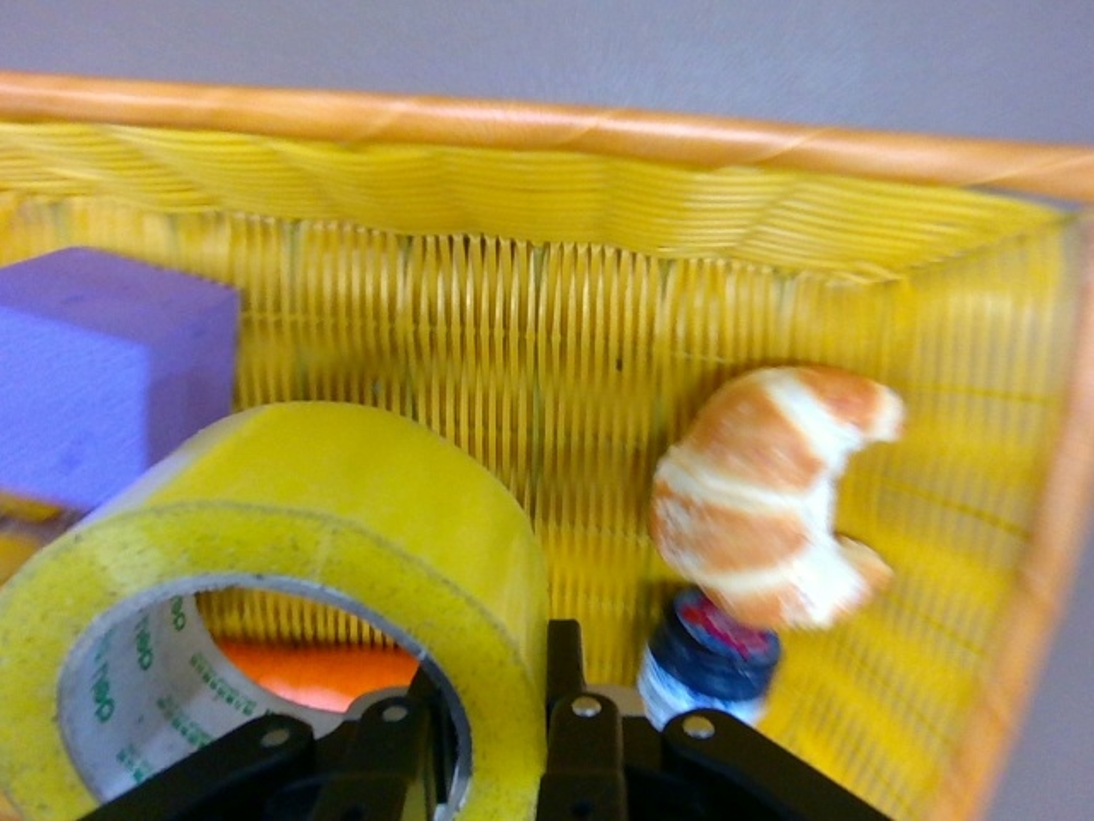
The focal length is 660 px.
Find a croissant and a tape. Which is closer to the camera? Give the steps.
Croissant: pixel (770, 488), depth: about 20.8 cm
Tape: pixel (327, 515), depth: about 10.5 cm
Compare the depths: 10.5 < 20.8
Answer: tape
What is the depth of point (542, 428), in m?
0.253
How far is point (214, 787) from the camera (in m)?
0.096
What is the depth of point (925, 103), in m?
0.213
